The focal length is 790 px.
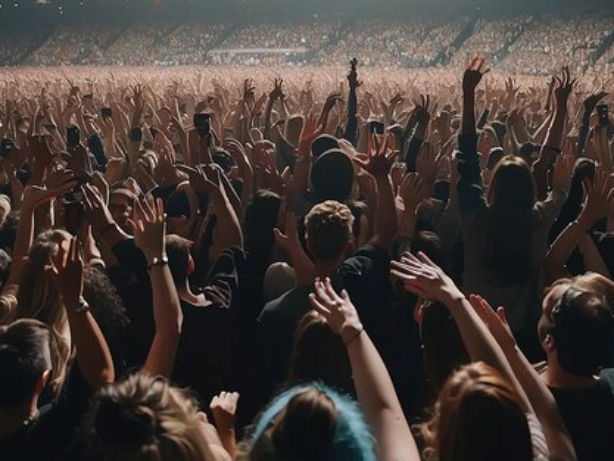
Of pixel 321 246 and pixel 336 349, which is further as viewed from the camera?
pixel 321 246

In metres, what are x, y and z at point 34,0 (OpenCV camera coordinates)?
(-18.06, -15.22, 51.76)

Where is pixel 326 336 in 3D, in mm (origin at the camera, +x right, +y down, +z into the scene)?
(69, 382, 2871)

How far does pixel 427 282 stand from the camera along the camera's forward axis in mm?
2636

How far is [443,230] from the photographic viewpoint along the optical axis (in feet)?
18.0

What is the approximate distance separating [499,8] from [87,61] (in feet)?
76.3

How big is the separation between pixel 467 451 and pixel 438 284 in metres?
0.71

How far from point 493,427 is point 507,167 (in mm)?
2616

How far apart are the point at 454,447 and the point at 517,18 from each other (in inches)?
1505

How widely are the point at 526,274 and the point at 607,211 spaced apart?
54 cm

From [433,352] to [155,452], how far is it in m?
1.47

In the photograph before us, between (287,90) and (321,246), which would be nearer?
(321,246)

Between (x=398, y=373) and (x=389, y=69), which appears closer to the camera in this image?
(x=398, y=373)

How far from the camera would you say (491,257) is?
435 cm

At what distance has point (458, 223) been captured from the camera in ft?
17.9

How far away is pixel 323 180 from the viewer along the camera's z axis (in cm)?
543

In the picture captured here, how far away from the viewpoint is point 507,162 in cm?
440

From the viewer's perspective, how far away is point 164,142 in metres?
7.64

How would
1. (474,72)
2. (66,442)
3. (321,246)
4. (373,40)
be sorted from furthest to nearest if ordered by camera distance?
(373,40)
(474,72)
(321,246)
(66,442)

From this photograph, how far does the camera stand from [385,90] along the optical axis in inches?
589

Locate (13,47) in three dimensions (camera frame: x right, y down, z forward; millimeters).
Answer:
(-18246, -11366, 48723)

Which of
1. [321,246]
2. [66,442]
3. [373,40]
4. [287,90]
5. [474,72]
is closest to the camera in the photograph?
[66,442]

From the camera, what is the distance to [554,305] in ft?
9.29
